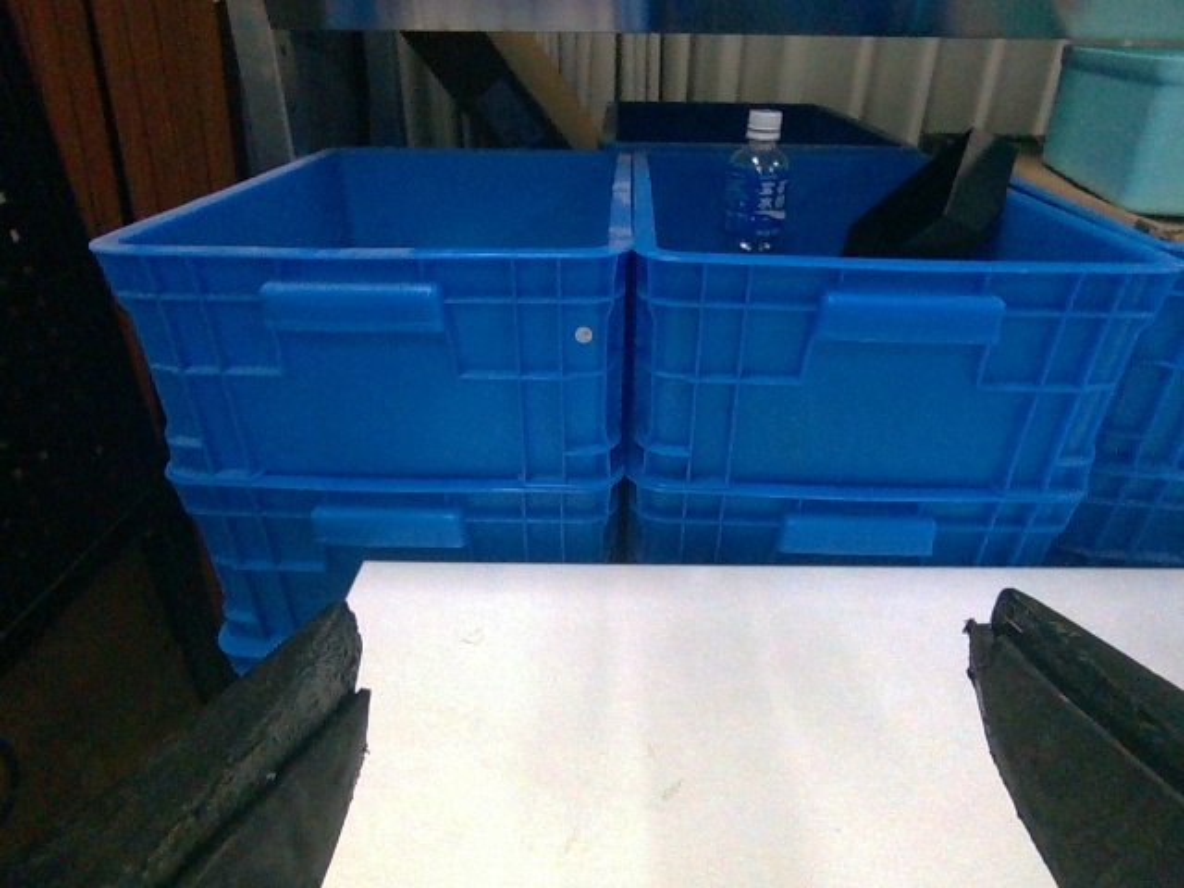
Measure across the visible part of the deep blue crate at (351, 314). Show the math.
True span ≈ 29.2 cm
Opposite edges: (127, 312), (619, 317)
Apparent span = √((619 - 127)² + (317 - 312)²) = 492 px
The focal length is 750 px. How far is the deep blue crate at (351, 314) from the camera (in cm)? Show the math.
Distance from the camera = focal length · true span / apparent span = 750 · 29.2 / 492 = 44.5 cm
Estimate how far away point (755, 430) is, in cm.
48.0
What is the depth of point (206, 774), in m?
0.068
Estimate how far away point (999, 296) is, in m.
0.425
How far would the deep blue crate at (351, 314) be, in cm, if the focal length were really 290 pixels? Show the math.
Distance from the camera = focal length · true span / apparent span = 290 · 29.2 / 492 = 17.2 cm
